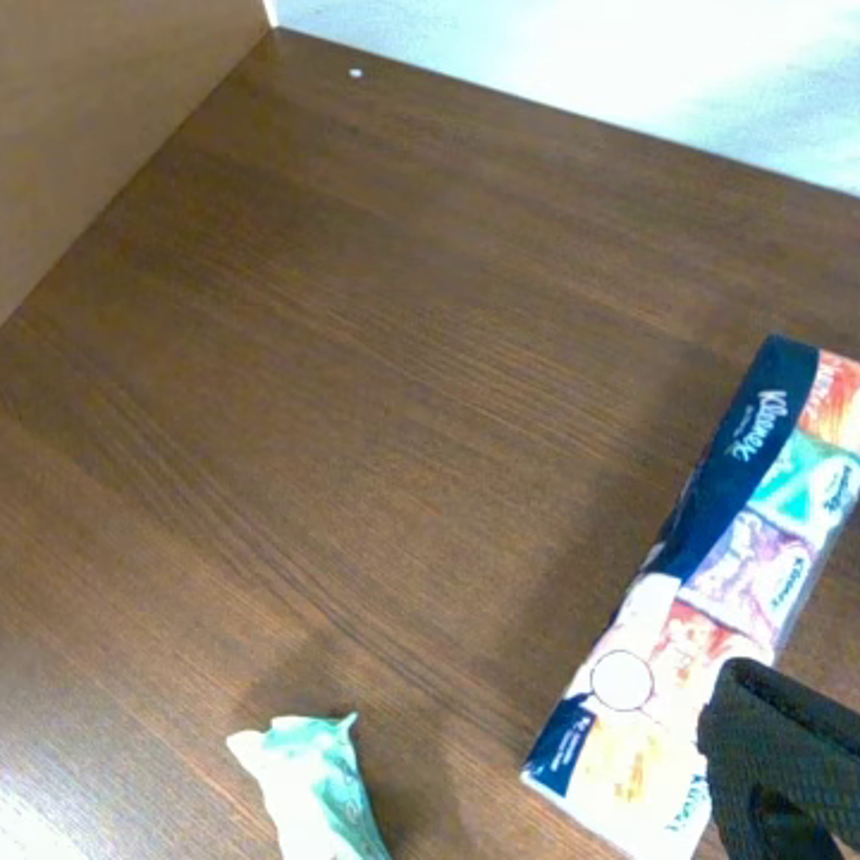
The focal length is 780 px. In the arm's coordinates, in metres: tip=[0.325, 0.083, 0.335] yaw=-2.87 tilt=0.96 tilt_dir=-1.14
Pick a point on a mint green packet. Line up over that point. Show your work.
Mint green packet: at (297, 760)
Spot straight below the gripper: (469, 807)
Gap right in the picture ≈ -0.079 m
Gap up in the picture ≈ 0.019 m
Picture right, in the arm's axes = (cos(yaw), sin(yaw)) = (cos(-2.87), sin(-2.87)) = (-0.963, -0.268)
Picture up, in the arm's axes = (-sin(yaw), cos(yaw)) = (0.268, -0.963)
Move = gap right * picture right + gap up * picture up = -0.079 * (-0.963, -0.268) + 0.019 * (0.268, -0.963) = (0.081, 0.003) m
Target = tip + move = (0.325, 0.083) + (0.081, 0.003) = (0.406, 0.086) m
Distance to move = sqrt(0.081^2 + 0.003^2) = 0.081 m
Lined up already (within 0.02 m)? 0.081 >= 0.02, so no
